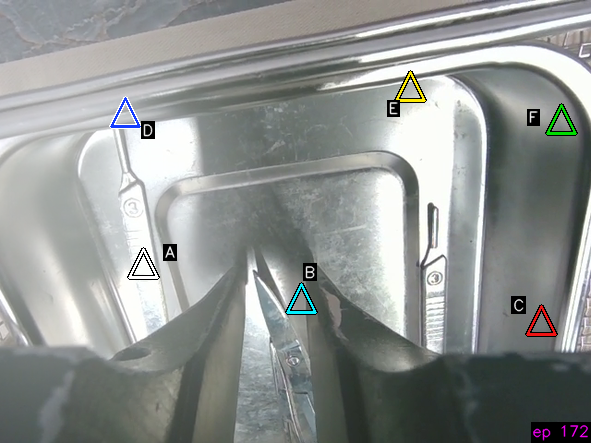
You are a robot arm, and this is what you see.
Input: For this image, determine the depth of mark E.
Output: 12.6 cm.
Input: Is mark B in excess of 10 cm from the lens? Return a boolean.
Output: True
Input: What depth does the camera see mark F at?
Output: 9.9 cm.
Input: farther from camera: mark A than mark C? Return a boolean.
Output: True
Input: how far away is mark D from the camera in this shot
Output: 7.4 cm.
